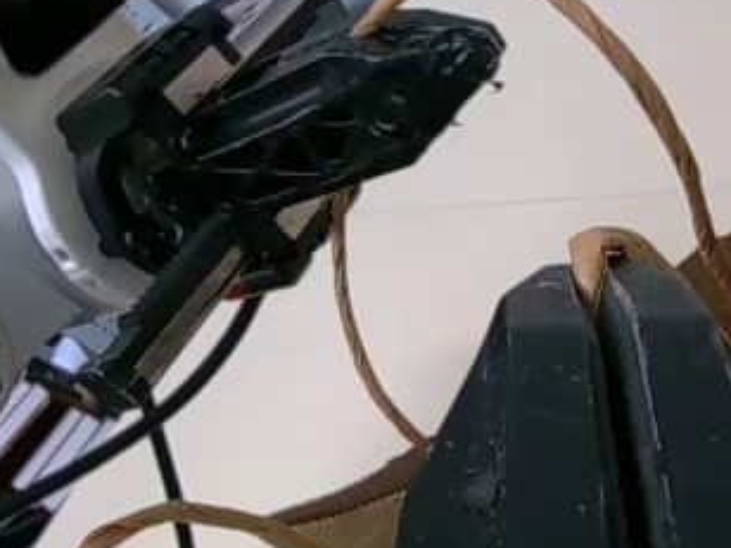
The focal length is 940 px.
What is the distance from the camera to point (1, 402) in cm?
27.8

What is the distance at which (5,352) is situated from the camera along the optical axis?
0.27 m

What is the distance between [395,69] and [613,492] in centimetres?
11.4

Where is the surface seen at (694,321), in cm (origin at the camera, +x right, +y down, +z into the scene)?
(2.7, 0.4, 7.6)

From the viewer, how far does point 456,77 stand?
16.4 centimetres

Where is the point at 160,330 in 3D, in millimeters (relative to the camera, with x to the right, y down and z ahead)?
(-40, 11, 193)

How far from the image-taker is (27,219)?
0.808 ft

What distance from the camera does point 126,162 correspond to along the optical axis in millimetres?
208

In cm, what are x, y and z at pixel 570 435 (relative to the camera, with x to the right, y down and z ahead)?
(1.4, 1.1, 6.6)

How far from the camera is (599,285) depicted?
0.09 m

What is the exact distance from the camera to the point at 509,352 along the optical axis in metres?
0.08

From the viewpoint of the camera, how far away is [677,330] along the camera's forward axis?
75mm

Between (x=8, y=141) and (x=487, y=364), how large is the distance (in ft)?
0.54

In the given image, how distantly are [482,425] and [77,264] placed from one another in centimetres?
16.8

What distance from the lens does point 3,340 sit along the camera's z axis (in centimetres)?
26.8
